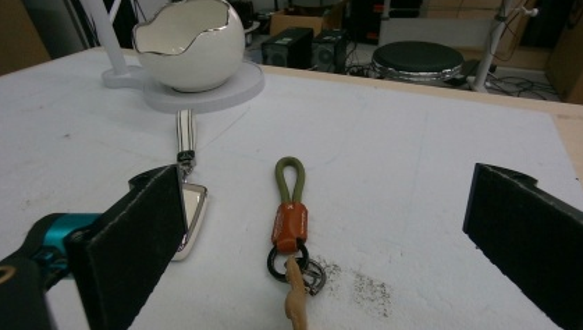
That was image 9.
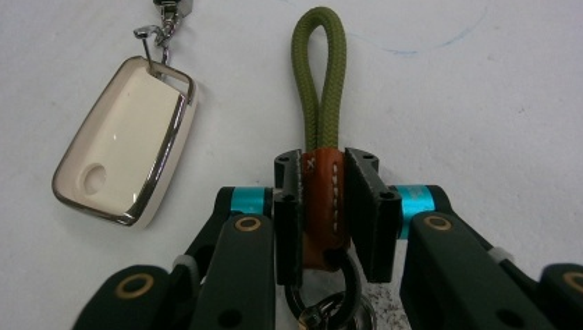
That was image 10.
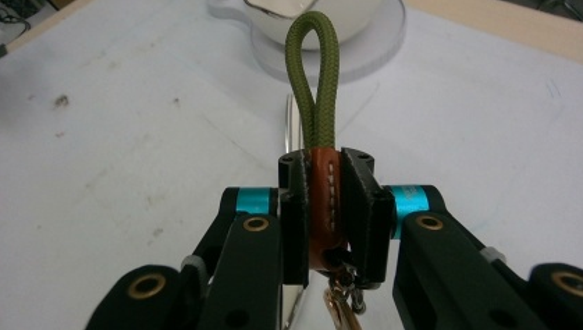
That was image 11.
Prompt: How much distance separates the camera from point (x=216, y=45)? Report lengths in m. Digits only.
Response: 0.359

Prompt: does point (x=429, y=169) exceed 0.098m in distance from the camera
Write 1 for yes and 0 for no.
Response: 1

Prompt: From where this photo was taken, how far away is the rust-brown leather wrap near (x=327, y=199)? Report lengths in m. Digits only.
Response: 0.097

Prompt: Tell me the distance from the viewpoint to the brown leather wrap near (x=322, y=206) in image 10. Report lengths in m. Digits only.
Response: 0.089

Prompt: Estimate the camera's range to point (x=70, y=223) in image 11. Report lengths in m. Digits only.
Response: 0.271

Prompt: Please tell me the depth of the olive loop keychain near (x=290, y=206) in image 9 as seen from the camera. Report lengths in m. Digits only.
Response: 0.218

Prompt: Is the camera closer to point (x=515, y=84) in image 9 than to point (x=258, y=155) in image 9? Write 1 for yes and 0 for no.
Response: 0

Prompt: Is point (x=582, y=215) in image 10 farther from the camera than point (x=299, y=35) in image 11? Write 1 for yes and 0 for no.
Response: 0

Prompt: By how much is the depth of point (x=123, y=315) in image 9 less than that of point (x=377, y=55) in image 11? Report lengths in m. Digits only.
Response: 0.223

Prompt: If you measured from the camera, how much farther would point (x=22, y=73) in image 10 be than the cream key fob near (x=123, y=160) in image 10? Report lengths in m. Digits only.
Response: 0.034

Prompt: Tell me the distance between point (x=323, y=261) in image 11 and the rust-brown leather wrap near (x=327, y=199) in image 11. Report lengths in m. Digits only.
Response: 0.019

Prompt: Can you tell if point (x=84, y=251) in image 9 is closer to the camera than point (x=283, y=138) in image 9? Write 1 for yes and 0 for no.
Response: 1

